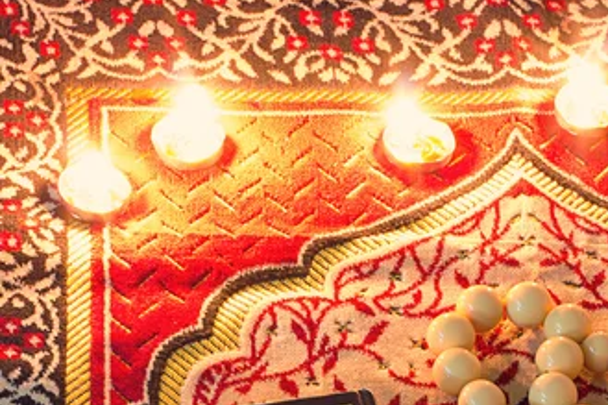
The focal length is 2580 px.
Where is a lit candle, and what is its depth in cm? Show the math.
Pixel: (189, 132)
Edges: (182, 169), (200, 85)
Apparent size = √((200 - 182)² + (169 - 85)²) = 86 px
Real size ≈ 4.5 cm
Distance from the camera = focal length × real size / apparent size = 2580 × 4.5 / 86 = 135.0 cm
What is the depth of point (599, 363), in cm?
127.0
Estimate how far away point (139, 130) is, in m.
1.374
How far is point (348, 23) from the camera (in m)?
1.425
